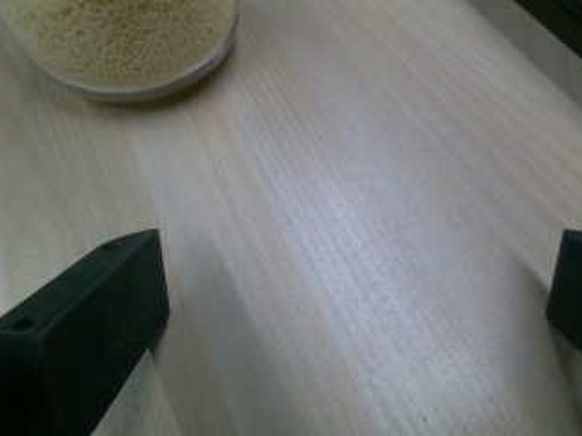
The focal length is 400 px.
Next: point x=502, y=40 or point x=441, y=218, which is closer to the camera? point x=441, y=218
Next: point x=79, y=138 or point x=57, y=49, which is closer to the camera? point x=57, y=49
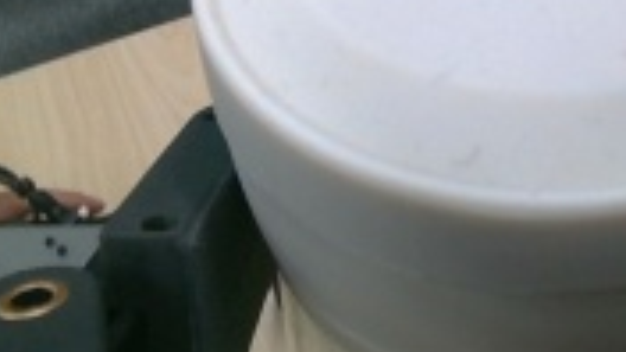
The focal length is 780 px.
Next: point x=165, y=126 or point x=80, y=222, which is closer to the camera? point x=80, y=222
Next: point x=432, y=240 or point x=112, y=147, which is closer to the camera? point x=432, y=240
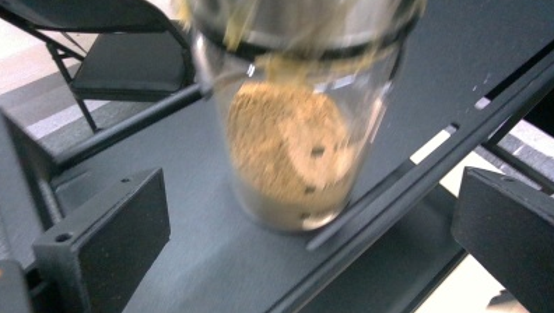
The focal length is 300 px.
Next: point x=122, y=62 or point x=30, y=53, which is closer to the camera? point x=122, y=62
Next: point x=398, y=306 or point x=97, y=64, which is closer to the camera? point x=398, y=306
